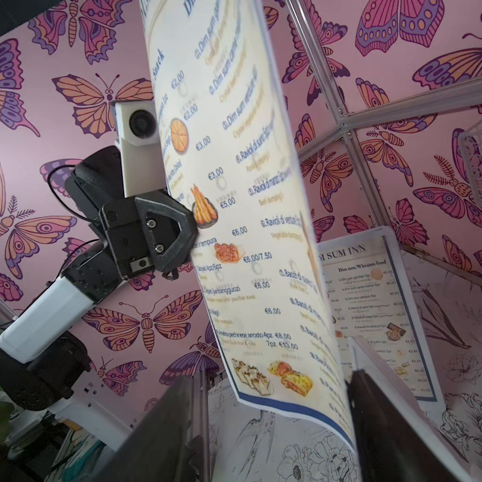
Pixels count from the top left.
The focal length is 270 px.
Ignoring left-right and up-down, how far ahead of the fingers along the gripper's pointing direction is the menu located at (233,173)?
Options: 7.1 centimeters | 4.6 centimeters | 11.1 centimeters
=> 7.1 centimeters
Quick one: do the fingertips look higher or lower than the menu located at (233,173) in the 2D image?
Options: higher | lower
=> lower
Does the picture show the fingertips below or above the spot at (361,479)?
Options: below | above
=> above
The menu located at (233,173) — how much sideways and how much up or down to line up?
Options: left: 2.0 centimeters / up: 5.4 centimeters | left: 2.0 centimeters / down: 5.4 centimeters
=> left: 2.0 centimeters / up: 5.4 centimeters
